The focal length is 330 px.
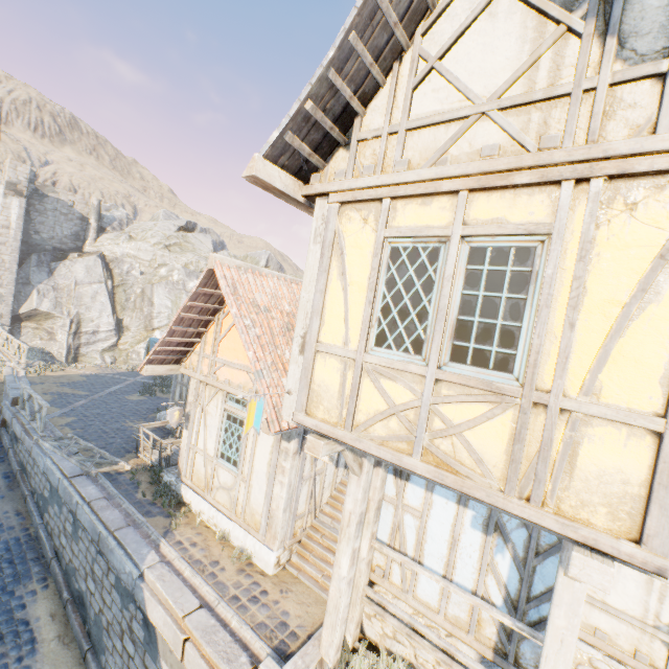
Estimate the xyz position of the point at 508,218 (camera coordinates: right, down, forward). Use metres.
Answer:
(1.61, -1.07, 3.10)

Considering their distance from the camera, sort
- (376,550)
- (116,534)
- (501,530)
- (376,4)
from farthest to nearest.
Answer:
(116,534) → (376,550) → (501,530) → (376,4)

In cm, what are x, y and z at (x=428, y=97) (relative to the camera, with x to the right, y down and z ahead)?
(101, -256, 362)

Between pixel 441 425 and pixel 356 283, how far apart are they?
1.86 meters

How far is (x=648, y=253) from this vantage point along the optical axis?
2521 mm

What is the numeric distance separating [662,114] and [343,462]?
822cm

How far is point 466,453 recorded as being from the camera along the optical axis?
10.4 feet

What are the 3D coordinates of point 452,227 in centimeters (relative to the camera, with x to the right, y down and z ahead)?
(118, -108, 336)

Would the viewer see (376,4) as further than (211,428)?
No

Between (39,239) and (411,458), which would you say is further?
(39,239)

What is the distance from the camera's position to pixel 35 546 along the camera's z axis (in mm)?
9469

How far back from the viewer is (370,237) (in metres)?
3.97

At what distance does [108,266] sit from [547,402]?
4444cm

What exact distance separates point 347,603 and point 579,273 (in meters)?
5.61

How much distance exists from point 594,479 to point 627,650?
507cm

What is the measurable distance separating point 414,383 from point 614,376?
1.63 metres

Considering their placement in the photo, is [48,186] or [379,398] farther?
[48,186]

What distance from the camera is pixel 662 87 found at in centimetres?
251

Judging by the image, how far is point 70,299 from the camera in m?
34.1

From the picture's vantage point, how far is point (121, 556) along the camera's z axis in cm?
675

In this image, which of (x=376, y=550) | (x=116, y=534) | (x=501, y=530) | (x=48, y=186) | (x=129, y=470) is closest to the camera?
(x=501, y=530)

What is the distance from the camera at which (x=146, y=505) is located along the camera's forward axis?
852 centimetres

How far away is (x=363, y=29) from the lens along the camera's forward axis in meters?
3.40
